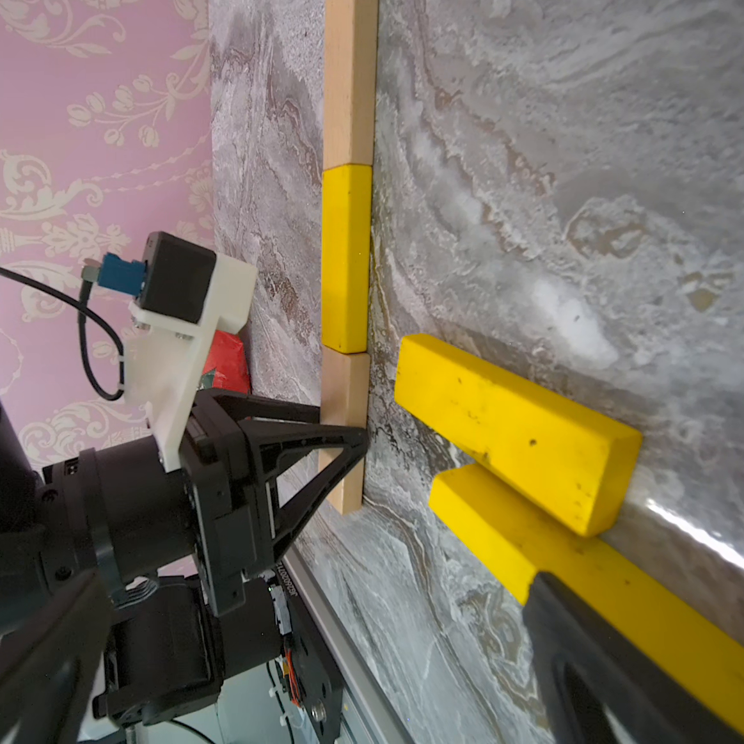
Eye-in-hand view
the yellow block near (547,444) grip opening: 30 mm
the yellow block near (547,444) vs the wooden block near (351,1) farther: The wooden block
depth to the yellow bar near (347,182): 217 mm
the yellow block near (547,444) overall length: 88 mm
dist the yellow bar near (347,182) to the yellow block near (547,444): 147 mm
